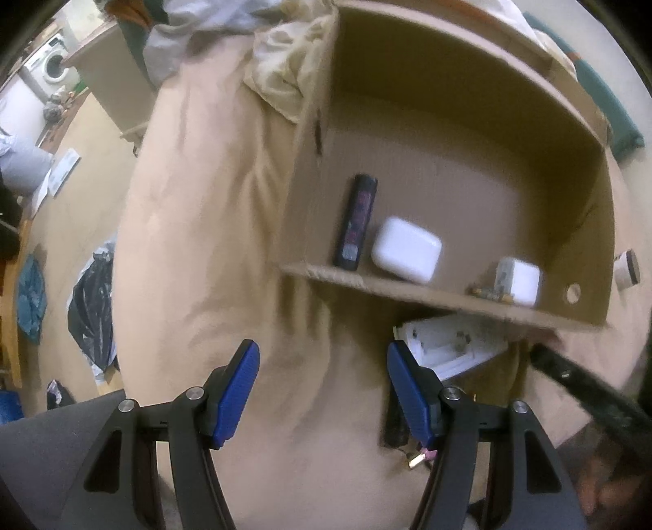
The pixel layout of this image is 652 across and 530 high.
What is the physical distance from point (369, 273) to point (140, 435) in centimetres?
17.9

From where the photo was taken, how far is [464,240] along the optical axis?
0.652ft

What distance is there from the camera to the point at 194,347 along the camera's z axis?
170mm

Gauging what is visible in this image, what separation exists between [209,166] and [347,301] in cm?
17.6

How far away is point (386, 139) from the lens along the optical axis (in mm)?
196

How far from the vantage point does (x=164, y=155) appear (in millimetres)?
206

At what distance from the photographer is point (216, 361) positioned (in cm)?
16.9

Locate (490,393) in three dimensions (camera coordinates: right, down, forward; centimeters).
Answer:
(15.5, 10.8, 17.8)

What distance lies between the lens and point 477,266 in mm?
198

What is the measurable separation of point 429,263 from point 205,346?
184 mm

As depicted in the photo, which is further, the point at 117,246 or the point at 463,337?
the point at 117,246

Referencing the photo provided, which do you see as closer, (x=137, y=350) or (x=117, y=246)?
(x=137, y=350)

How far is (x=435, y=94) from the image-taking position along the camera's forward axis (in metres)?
0.162

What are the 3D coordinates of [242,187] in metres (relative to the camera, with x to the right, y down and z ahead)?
(-0.071, -0.078, 0.199)

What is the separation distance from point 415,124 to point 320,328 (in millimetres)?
203

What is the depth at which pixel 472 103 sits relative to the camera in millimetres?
155

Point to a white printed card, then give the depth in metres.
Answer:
(444,346), 0.154 metres

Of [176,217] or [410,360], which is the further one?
[176,217]
